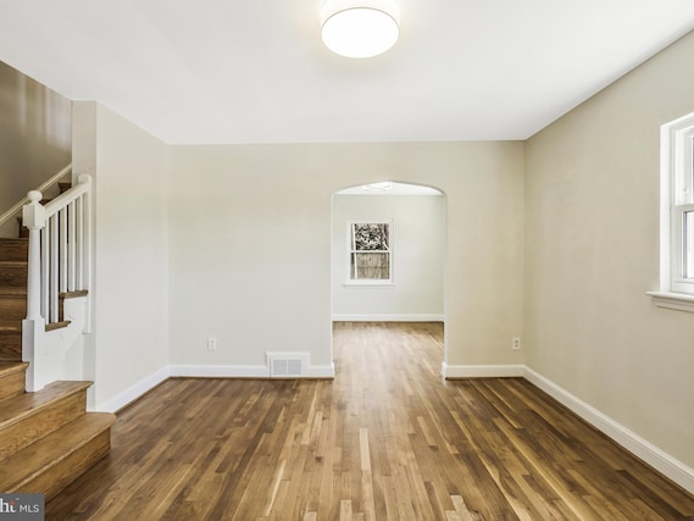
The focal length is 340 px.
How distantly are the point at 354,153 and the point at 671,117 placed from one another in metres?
2.50

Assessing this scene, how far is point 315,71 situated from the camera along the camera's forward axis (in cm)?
226

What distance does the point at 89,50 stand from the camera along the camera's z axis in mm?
2052

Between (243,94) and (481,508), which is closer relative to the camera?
(481,508)

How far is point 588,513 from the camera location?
172 cm

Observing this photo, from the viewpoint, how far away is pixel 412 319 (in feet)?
22.5

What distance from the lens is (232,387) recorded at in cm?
344

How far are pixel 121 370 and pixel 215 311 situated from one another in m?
0.99

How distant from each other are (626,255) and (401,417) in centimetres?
203

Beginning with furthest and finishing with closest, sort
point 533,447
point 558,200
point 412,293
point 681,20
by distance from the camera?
1. point 412,293
2. point 558,200
3. point 533,447
4. point 681,20

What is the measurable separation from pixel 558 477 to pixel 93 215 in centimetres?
369

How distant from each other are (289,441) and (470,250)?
2538mm

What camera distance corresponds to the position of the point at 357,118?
302 centimetres

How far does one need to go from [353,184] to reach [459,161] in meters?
1.16

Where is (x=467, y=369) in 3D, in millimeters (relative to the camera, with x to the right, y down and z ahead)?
(1298, 1162, 3642)

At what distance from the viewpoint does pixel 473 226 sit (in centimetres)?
365

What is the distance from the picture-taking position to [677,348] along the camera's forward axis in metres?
1.95

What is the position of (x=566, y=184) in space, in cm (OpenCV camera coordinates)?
(192, -66, 295)

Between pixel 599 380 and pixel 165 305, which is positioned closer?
pixel 599 380

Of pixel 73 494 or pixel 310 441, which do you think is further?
pixel 310 441

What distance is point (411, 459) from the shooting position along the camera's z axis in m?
2.19

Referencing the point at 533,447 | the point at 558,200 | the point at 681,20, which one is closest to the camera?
the point at 681,20

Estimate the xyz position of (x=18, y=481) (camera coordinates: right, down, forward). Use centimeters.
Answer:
(-156, 105, 164)
